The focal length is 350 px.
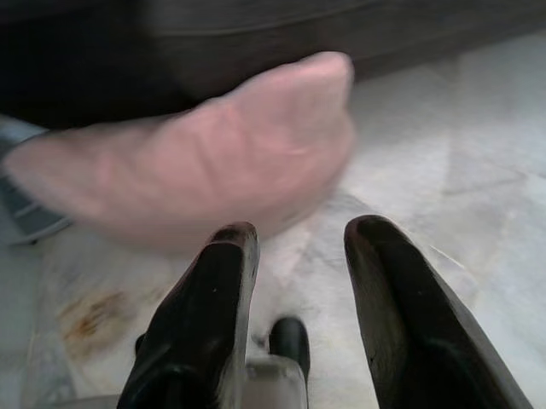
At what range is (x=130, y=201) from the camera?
1.339ft

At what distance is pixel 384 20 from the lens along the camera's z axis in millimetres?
353

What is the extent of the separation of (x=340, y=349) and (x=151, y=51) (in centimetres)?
56.4

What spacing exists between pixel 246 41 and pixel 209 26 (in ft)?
0.125

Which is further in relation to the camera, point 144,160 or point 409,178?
point 409,178

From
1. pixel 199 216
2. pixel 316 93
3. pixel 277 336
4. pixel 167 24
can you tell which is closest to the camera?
pixel 167 24

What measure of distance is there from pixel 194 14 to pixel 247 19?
0.047 m

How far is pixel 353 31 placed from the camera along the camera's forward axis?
0.355 meters

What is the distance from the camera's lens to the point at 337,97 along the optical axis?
1.238 ft

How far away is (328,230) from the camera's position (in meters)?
0.657

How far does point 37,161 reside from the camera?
1.263 feet

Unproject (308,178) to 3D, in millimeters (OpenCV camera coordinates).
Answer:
(45, -29, 447)

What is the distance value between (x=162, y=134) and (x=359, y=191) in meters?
0.400

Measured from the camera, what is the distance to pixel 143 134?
0.398 metres

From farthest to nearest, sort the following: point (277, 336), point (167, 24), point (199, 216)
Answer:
point (277, 336)
point (199, 216)
point (167, 24)

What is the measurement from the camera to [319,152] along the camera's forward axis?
0.425 metres

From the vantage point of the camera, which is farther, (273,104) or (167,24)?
(273,104)

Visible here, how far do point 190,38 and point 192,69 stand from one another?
0.038 metres

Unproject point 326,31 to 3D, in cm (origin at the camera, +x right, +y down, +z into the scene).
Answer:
(5.3, -16.9, 34.5)

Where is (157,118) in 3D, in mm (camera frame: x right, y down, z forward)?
(-138, -98, 411)

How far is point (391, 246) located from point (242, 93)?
12.94 inches

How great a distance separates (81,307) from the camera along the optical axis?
2.289ft

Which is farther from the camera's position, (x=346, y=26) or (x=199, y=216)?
(x=199, y=216)
